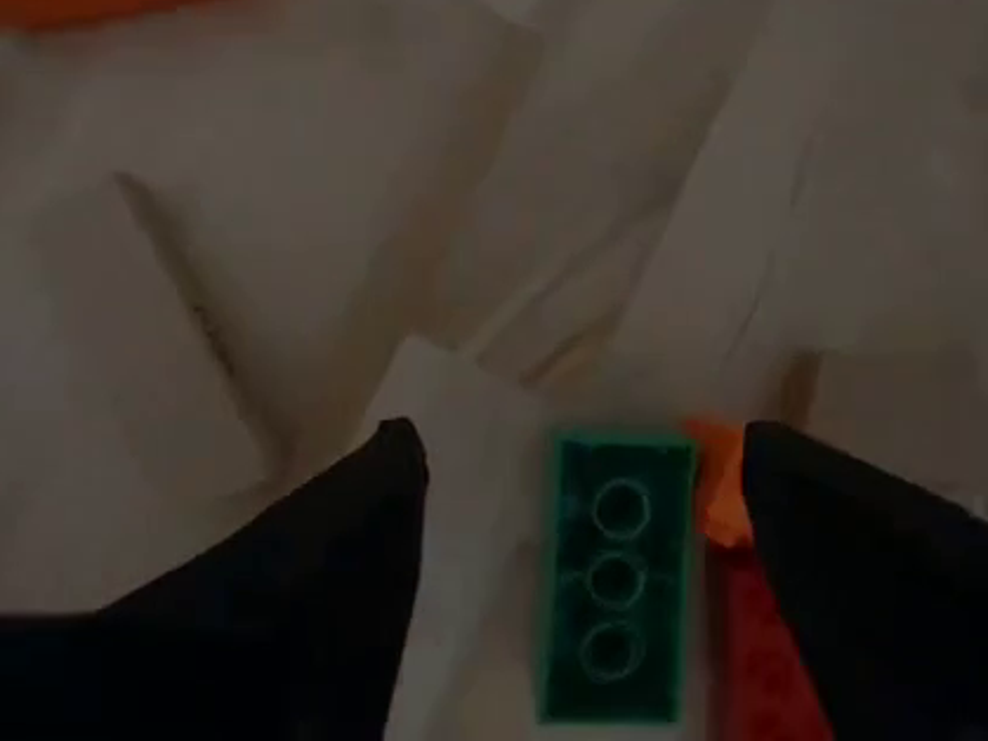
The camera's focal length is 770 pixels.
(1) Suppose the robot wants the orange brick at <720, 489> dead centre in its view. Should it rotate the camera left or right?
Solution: right
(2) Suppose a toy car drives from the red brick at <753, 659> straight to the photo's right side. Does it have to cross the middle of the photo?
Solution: no
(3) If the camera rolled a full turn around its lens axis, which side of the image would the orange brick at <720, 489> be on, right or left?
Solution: right
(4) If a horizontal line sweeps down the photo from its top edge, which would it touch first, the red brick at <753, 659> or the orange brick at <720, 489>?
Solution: the orange brick
